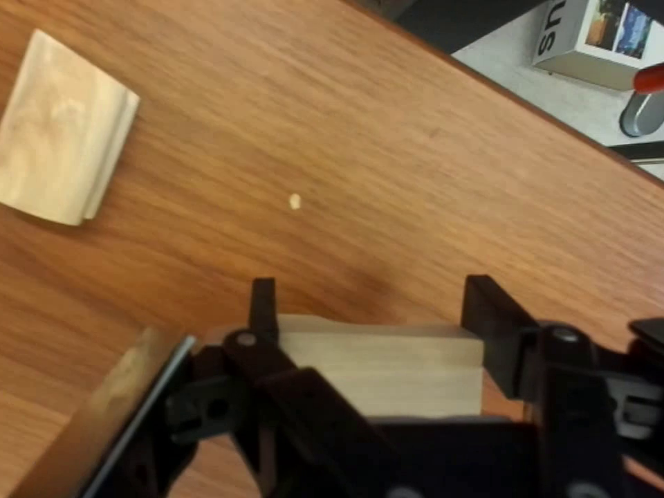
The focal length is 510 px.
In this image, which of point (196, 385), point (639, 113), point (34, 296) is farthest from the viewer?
point (639, 113)

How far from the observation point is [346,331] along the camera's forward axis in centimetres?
15.1

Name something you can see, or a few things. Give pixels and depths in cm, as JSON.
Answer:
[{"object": "block", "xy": [395, 377], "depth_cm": 15.0}]

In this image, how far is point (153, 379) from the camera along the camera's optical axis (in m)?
0.101

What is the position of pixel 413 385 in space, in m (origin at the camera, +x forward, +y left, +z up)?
(0.151, -0.024, -0.040)

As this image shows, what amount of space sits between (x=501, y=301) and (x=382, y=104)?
0.089 metres

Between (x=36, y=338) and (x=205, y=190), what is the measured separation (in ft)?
0.274

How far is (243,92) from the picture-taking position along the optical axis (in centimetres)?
18.4

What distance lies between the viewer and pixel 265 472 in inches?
4.05

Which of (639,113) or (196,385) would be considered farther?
(639,113)

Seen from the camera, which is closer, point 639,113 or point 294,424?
point 294,424

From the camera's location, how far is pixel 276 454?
10.1 centimetres

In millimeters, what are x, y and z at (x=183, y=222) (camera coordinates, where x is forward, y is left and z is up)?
(185, 55, 10)

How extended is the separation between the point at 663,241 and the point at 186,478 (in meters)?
0.221

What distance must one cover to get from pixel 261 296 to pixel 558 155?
13.9 cm

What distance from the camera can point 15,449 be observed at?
185mm

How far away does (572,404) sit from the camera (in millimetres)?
94

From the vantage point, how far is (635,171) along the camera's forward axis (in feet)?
0.722
